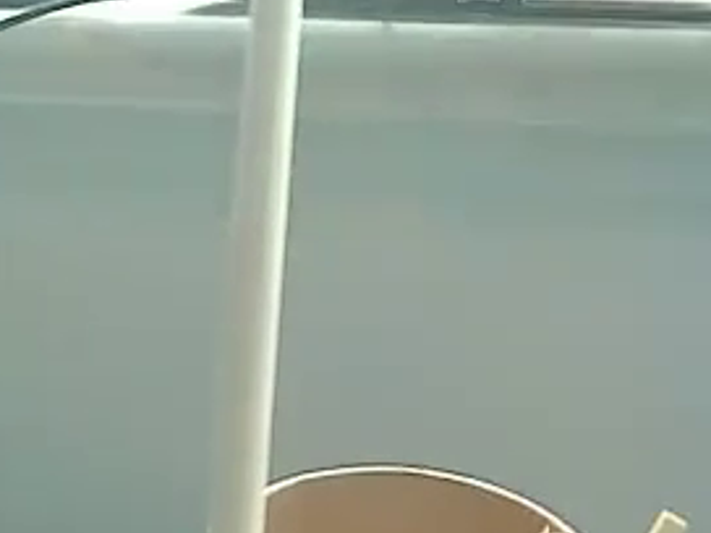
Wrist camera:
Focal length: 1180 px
Length of the straight line joining point (636, 406) and the wall ledge at (508, 45)? -> roughly 13.3 centimetres
Which sits in front relative to the camera, point (623, 202) or point (37, 510)? -> point (623, 202)
How much distance separates the camera from the wall ledge at (508, 45)? -> roughly 35.1 centimetres
Estimate the true distance between point (37, 510) and point (296, 205). -> roughly 17.2 centimetres
How far does the camera sit from point (158, 270)? -> roughly 42.4 centimetres
How far does the camera sit from point (636, 406)? -> roughly 40.3 centimetres
How distant is point (129, 87) from point (623, 202)? -> roughly 16.3 centimetres
